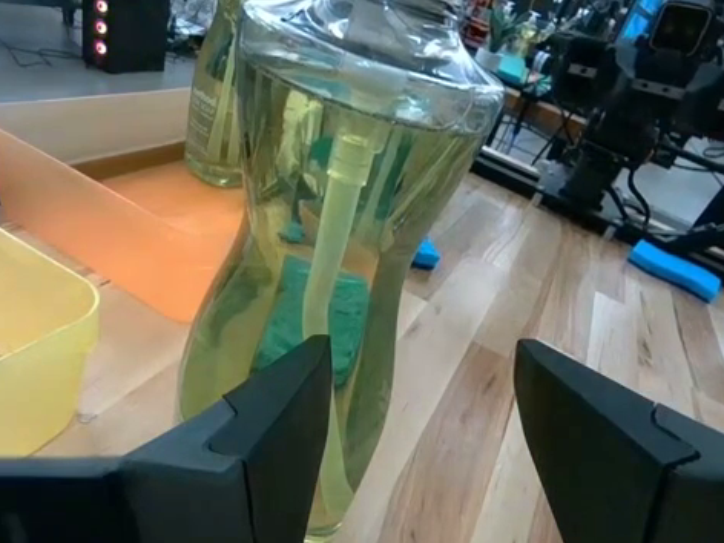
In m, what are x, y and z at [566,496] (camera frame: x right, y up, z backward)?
(0.034, -0.038, -0.080)

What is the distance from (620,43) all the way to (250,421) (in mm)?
555

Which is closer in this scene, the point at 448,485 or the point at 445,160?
the point at 445,160

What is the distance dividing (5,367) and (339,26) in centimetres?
16.8

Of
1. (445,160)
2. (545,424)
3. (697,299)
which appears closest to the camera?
(545,424)

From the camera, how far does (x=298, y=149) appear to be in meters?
0.106

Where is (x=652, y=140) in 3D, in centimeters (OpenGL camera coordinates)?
(37.2, 16.8, -61.3)

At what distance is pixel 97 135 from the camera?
0.414 m

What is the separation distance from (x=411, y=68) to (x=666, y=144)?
66.0cm

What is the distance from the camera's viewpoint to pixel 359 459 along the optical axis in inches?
6.99

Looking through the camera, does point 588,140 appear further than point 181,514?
Yes

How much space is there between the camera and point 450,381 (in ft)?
1.073

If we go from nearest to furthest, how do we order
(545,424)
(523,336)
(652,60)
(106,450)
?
(545,424)
(106,450)
(523,336)
(652,60)

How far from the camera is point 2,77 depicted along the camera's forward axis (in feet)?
8.946

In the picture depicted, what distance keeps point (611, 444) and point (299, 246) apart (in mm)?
79

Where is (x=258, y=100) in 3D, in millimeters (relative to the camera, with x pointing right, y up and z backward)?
(-22, 36, -106)

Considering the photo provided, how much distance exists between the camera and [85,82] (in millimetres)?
3011

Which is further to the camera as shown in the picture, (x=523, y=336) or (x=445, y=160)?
(x=523, y=336)

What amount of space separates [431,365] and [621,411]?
0.891ft

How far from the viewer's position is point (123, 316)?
305 millimetres

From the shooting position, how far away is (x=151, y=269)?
30.0 centimetres

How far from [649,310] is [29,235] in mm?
571

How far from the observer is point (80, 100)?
1.273ft
